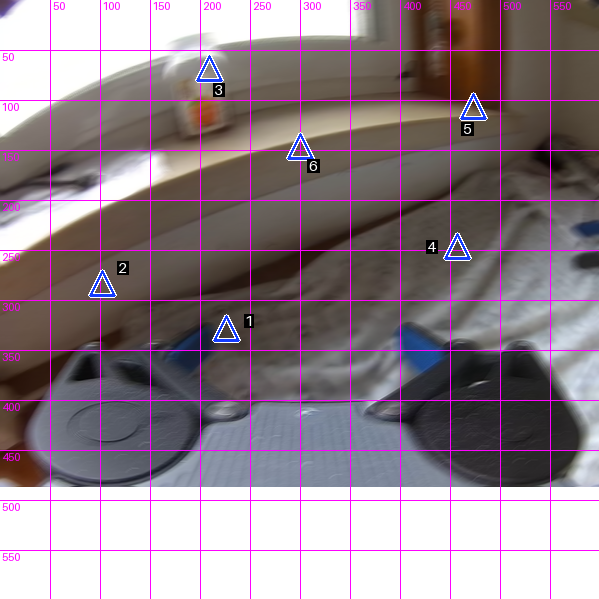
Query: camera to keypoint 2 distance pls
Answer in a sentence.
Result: The depth is 17.1 cm.
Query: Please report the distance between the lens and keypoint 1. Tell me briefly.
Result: 18.1 cm or so.
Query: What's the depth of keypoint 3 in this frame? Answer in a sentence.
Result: Its depth is about 17.5 cm.
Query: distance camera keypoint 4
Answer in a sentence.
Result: That's 23.4 cm.
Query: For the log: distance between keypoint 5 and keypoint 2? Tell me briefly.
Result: Just about 43.1 cm.
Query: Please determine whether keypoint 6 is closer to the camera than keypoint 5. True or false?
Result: true
